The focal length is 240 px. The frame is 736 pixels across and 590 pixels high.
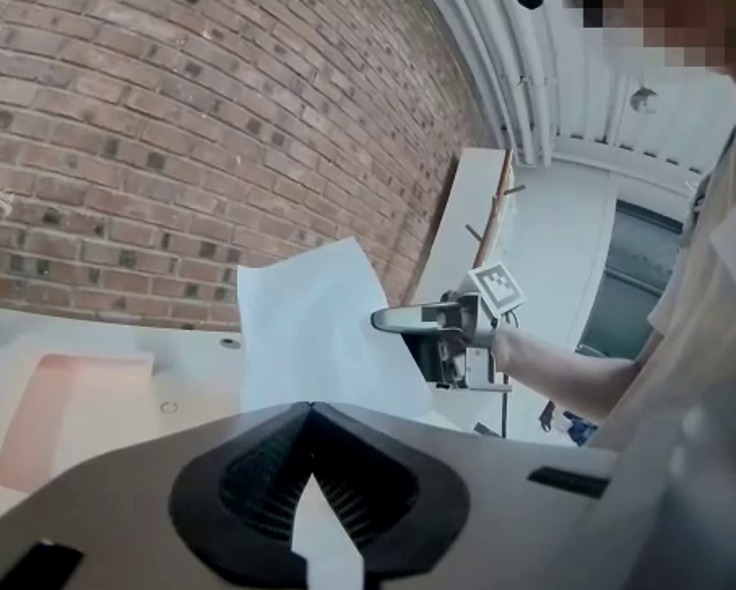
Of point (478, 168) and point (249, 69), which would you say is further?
point (478, 168)

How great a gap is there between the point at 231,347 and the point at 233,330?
0.12 meters

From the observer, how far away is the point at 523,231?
2140 millimetres

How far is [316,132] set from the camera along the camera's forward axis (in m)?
0.66

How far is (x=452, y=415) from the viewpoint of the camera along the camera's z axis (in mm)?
1207

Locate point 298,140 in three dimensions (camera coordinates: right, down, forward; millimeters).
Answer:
(-191, -463, 630)

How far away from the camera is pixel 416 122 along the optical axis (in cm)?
102.6

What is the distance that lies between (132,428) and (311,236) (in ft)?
2.35

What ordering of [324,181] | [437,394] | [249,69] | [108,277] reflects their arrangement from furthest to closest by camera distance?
[437,394] → [324,181] → [249,69] → [108,277]

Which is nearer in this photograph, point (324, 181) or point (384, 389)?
point (384, 389)

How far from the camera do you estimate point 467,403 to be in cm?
118.2

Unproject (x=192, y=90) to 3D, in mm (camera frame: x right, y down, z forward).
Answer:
(-378, -480, 361)

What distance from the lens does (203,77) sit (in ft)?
1.20

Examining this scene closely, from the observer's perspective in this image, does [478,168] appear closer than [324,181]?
No

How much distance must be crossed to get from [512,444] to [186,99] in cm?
72.6

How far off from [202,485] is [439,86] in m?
1.61

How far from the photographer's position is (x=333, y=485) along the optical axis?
91mm

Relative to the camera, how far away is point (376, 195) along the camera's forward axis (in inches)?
38.78

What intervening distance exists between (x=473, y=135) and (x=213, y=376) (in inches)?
80.44

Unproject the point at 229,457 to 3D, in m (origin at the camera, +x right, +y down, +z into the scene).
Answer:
(-0.037, 0.048, 0.056)

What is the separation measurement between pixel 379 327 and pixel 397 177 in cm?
93.9

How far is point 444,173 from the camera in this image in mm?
1369

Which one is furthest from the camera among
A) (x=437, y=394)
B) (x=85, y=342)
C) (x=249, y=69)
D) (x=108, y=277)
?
(x=437, y=394)
